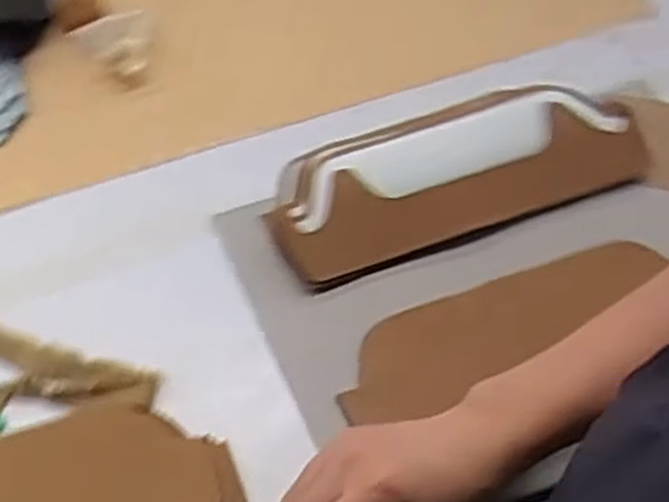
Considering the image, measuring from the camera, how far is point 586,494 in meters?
0.35

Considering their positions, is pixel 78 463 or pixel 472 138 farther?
pixel 472 138

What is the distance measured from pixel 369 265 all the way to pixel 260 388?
171mm

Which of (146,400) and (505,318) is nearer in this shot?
(146,400)

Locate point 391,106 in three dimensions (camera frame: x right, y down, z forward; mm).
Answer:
(61, -167, 1019)

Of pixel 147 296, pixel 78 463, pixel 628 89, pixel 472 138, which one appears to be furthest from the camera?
pixel 628 89

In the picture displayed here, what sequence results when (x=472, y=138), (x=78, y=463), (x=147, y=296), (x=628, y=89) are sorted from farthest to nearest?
(x=628, y=89) > (x=472, y=138) > (x=147, y=296) > (x=78, y=463)

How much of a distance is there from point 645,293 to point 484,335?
1.210 ft

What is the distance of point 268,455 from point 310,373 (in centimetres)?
10.8

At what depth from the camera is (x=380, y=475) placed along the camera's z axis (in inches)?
16.32

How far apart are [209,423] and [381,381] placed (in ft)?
0.58

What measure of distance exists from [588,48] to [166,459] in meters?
0.72

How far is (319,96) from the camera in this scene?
109.4 cm

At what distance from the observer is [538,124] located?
0.99m

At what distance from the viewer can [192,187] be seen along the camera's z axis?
3.010 feet

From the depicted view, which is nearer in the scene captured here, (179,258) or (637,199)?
(179,258)

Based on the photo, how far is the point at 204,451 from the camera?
74.9cm

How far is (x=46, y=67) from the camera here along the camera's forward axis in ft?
3.12

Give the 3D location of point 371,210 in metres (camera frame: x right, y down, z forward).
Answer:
(0.036, -0.041, 0.903)

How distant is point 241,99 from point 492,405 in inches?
26.44

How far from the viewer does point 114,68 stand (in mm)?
987

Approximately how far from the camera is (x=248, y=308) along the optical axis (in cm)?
85.6

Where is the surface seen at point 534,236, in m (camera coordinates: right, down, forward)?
(0.204, -0.012, 0.930)
